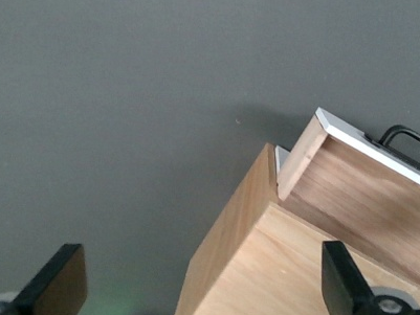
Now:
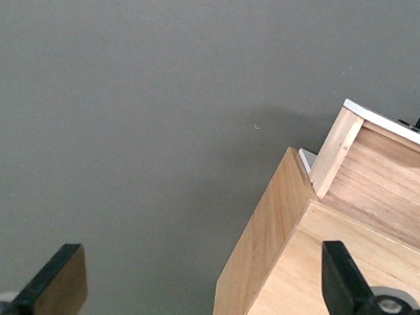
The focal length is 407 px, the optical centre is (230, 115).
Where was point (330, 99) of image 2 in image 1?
[310, 102]
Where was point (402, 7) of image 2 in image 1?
[389, 19]
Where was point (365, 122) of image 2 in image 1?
[329, 136]
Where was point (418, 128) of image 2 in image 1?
[380, 144]
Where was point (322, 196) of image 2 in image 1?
[283, 198]
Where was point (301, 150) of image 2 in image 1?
[277, 147]
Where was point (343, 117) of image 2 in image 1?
[313, 126]
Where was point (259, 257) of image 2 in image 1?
[223, 247]
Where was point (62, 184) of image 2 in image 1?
[51, 158]
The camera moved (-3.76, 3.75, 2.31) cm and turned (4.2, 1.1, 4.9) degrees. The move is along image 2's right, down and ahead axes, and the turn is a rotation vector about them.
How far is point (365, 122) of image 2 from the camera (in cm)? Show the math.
Same point in image 1: (329, 136)
Lens distortion: small
Without the rotation = (329, 136) rotated by (-4.2, -1.1, -4.9) degrees = (324, 158)
Shift in x = 324 - 365 = -41 px
Pixels from centre = 324 - 230 = 94 px
Depth = (focal length * move right - pixels from centre * move ahead) / shift = (407 * (-3.76) - 94 * 2.31) / (-41) = (-1530.32 - 217.14) / (-41) = -1747.46 / (-41) = 42.6 cm
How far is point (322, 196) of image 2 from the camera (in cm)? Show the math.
Same point in image 1: (283, 198)
Lens distortion: small
Without the rotation = (283, 198) rotated by (-4.2, -1.1, -4.9) degrees = (284, 225)
Shift in x = 284 - 322 = -38 px
Pixels from centre = 284 - 230 = 54 px
Depth = (focal length * move right - pixels from centre * move ahead) / shift = (407 * (-3.76) - 54 * 2.31) / (-38) = (-1530.32 - 124.74) / (-38) = -1655.06 / (-38) = 43.6 cm
